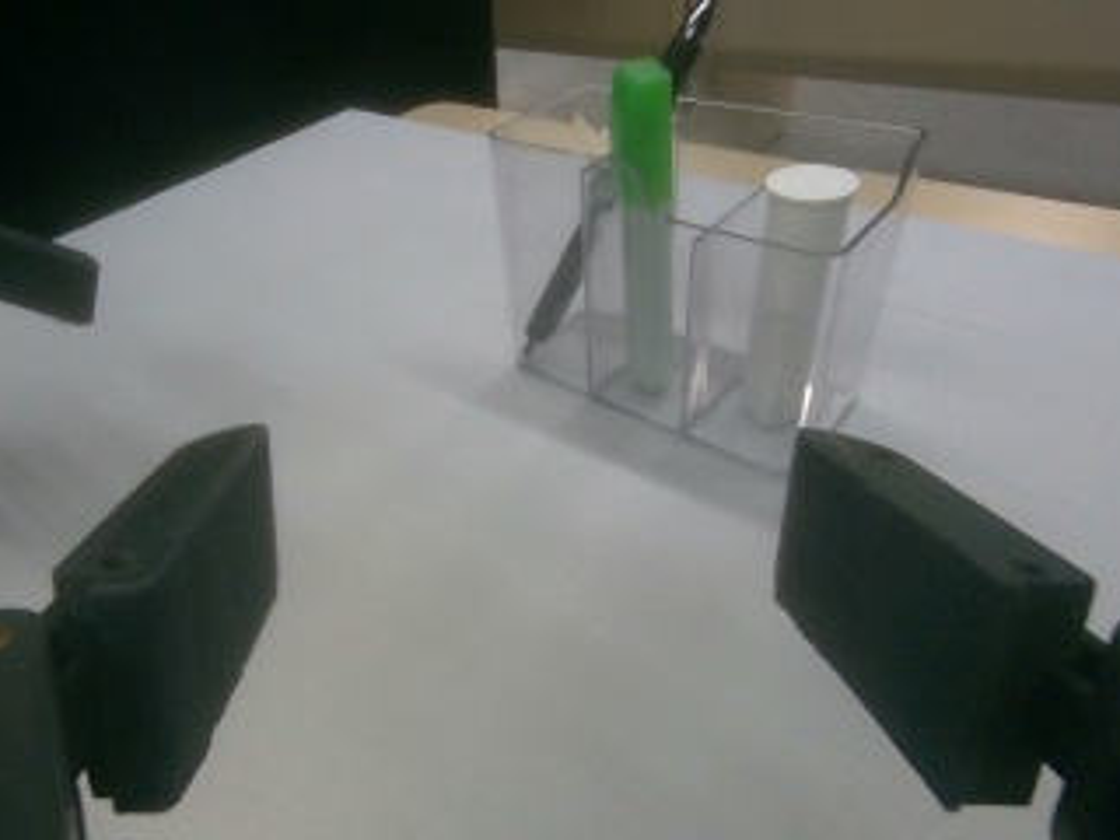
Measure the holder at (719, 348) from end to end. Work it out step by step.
Real size ≈ 13.0 cm
Endpoints: (504, 255), (879, 303)
Size in the image = √((879 − 504)² + (303 − 255)²) = 378 px
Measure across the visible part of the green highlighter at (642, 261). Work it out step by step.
Real size ≈ 11.3 cm
Endpoints: (642, 61), (642, 393)
Size in the image = 393 − 61 = 332 px
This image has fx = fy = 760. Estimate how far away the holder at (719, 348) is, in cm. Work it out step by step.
Distance = focal length × real size ÷ size in the image = 760 × 13.0 ÷ 378 = 26.1 cm
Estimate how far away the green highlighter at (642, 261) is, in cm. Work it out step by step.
Distance = focal length × real size ÷ size in the image = 760 × 11.3 ÷ 332 = 25.9 cm
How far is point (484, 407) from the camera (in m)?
0.313
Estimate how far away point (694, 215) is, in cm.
29.3
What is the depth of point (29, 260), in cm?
25.9
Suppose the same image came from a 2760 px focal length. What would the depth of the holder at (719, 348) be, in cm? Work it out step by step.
Distance = focal length × real size ÷ size in the image = 2760 × 13.0 ÷ 378 = 94.9 cm
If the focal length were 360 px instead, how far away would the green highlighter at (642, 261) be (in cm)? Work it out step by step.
Distance = focal length × real size ÷ size in the image = 360 × 11.3 ÷ 332 = 12.3 cm
